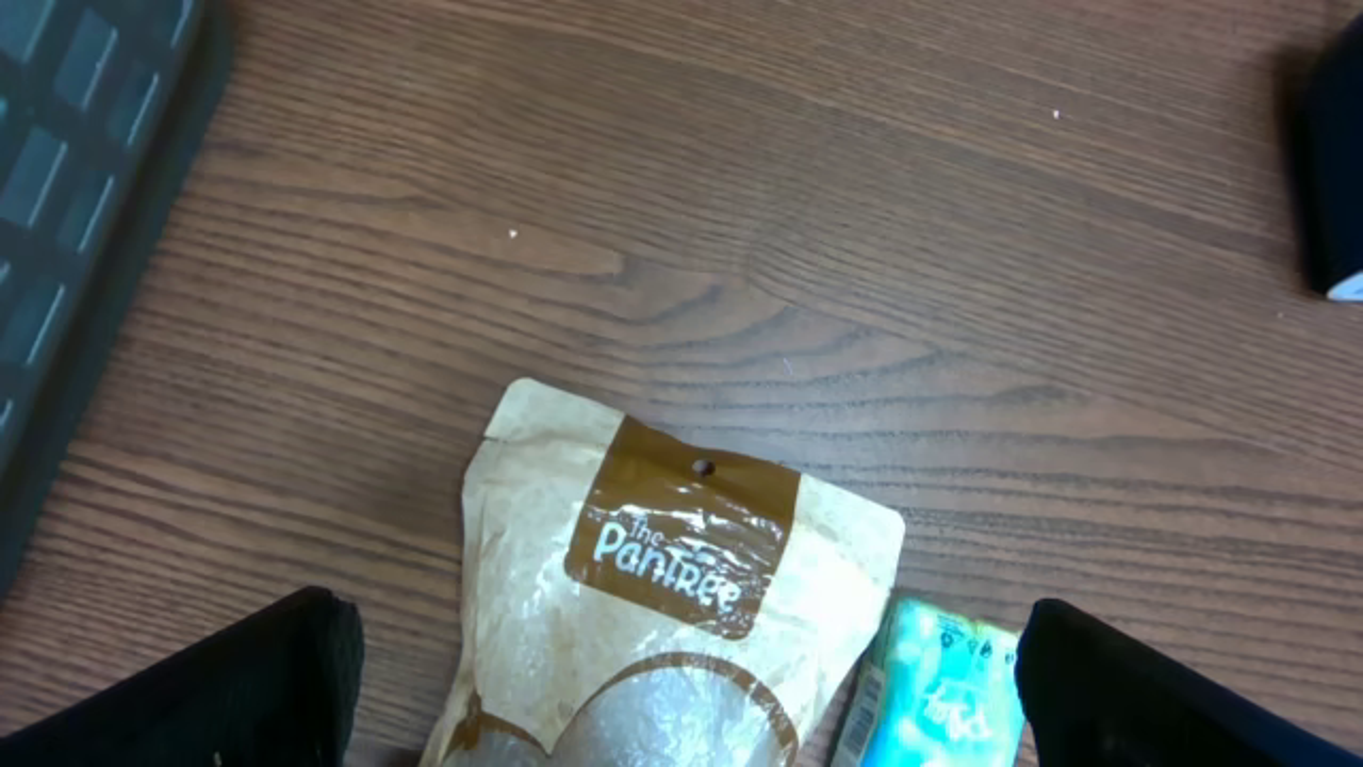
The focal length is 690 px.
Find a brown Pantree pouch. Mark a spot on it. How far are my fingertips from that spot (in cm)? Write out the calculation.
Where the fingertips would meet: pixel (677, 630), depth ≈ 9.5 cm
Brown Pantree pouch: pixel (678, 572), depth ≈ 22.9 cm
Ahead = object depth − fingertip depth = 22.9 − 9.5 = 13.4 cm
Right of the fingertips ≈ -0.1 cm
Down from the fingertips ≈ 2.8 cm
Straight-line distance = √(ahead² + right² + down²) = √(13.4² + (-0.1)² + 2.8²) = 13.7 cm
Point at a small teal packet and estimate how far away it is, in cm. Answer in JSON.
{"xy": [933, 714], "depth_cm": 22.9}
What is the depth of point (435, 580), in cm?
24.6
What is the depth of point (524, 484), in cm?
22.9
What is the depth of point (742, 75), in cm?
29.0
